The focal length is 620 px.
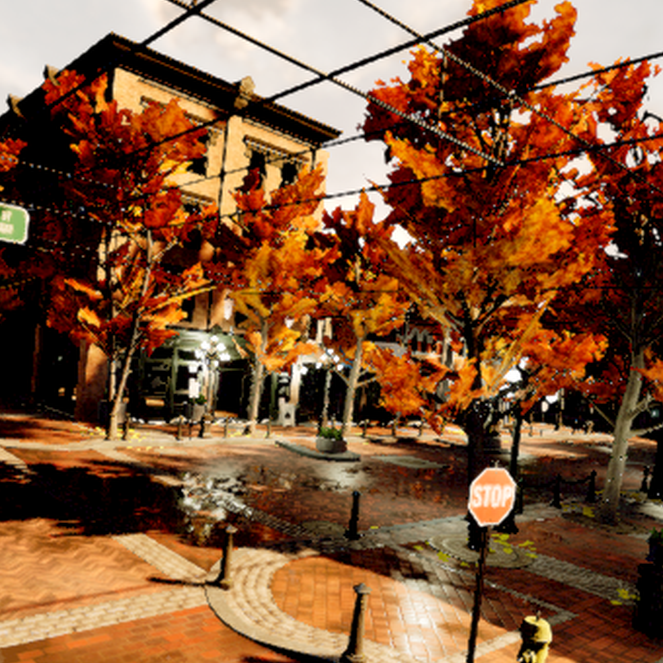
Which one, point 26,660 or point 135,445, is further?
point 135,445

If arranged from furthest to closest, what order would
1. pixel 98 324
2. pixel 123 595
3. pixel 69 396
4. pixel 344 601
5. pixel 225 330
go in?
pixel 225 330 → pixel 69 396 → pixel 98 324 → pixel 344 601 → pixel 123 595

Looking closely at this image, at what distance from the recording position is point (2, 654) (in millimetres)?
5847

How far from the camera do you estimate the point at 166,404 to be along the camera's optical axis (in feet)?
82.0

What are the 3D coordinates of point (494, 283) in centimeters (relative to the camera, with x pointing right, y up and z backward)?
(275, 77, -1140)

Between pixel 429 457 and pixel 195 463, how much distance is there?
34.4 feet

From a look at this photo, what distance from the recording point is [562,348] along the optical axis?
35.2 ft

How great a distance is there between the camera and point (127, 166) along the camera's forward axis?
18.8m

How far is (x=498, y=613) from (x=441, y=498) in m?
8.22

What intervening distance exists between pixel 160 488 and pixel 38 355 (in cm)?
1522

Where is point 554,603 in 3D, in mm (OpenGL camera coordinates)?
(3278, -4093, -9447)

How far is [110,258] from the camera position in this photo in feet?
66.7

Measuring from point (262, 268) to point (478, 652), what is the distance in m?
17.4

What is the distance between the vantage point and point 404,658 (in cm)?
687

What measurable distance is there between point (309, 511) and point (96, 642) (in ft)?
24.5

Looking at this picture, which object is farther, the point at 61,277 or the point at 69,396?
the point at 69,396

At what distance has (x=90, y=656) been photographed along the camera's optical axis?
609 centimetres

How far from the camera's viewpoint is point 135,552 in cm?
941

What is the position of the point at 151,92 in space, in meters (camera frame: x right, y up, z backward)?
(-7.03, 9.06, -24.14)

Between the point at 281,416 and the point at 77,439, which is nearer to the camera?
the point at 77,439

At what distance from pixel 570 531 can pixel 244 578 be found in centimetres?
858

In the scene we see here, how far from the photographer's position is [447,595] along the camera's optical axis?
9098 millimetres

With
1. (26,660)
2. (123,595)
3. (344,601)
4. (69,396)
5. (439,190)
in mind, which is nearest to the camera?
(26,660)
